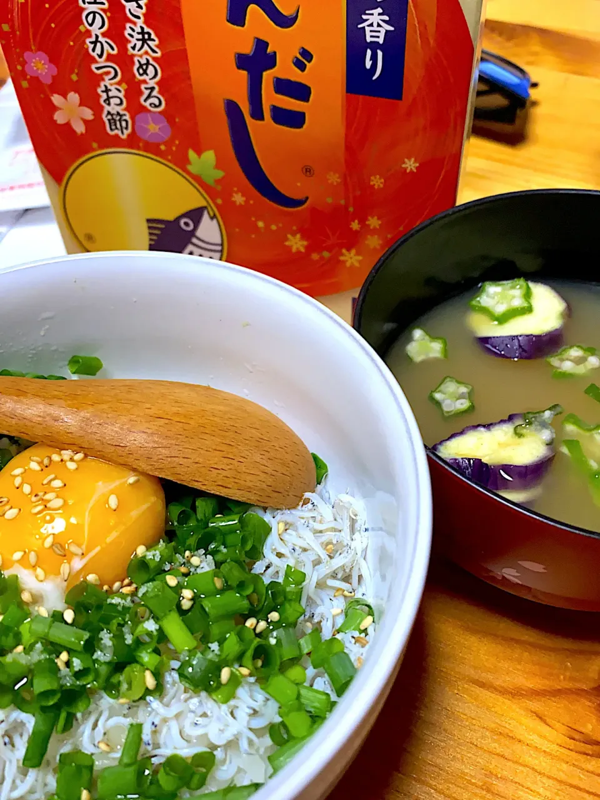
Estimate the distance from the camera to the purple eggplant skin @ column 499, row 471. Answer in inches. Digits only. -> 10.7
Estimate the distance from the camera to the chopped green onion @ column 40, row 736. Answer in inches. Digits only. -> 9.1
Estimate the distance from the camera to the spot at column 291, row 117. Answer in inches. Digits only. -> 10.8
